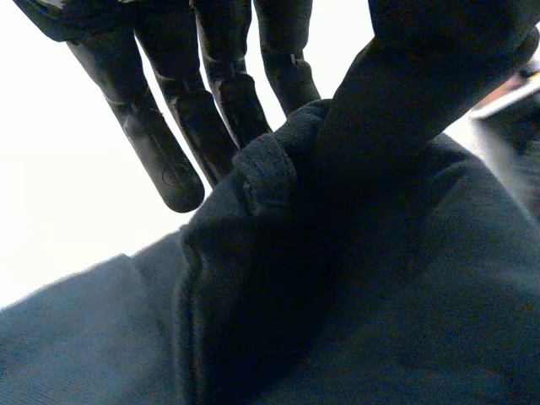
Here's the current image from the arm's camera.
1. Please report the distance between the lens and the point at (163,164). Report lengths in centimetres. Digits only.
12.9
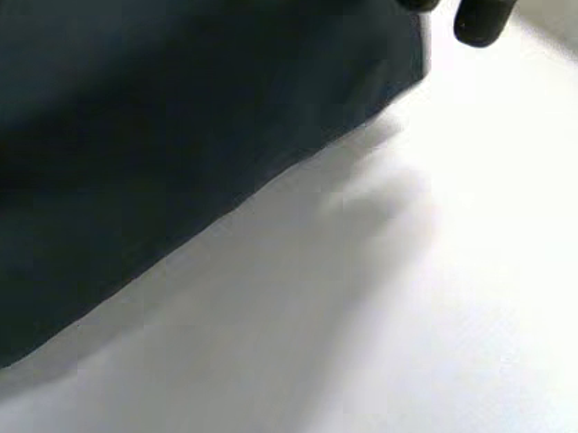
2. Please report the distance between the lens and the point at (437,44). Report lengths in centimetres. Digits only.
47.9
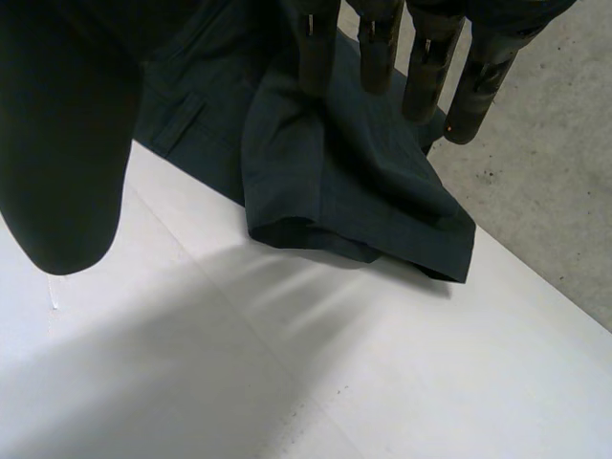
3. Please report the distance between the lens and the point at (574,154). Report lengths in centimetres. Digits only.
55.4
